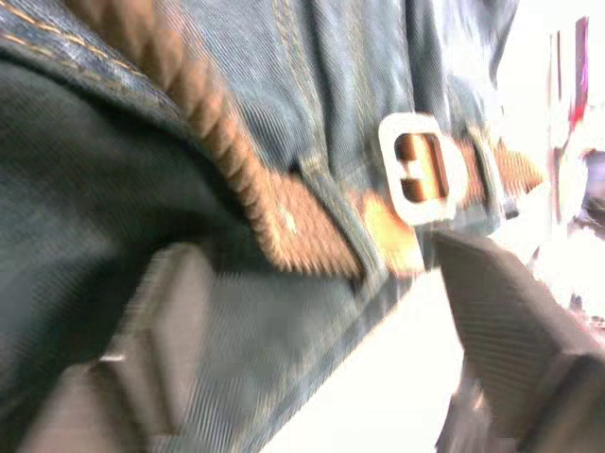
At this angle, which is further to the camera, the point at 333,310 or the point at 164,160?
the point at 333,310

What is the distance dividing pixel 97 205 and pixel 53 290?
0.02 meters

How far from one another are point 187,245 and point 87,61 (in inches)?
1.75

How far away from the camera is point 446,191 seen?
0.17 meters

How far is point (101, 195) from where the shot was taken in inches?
3.31

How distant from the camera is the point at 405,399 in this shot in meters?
0.23

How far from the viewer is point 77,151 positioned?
7.9 cm

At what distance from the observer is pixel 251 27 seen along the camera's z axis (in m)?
0.12

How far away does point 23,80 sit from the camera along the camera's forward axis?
0.07m

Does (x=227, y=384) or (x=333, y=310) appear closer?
(x=227, y=384)

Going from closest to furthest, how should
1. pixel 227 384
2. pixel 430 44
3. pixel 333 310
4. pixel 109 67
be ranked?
pixel 109 67, pixel 227 384, pixel 333 310, pixel 430 44

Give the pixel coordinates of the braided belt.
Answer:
(203, 105)

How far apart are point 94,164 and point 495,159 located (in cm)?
21.5

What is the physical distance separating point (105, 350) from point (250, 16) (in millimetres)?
103

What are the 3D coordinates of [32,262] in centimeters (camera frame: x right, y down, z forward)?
(-5.6, 0.8, 7.7)

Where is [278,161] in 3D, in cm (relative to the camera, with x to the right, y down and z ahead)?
(-0.7, -1.9, 11.5)

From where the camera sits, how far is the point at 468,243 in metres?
0.09

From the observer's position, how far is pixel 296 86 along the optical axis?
5.08 inches
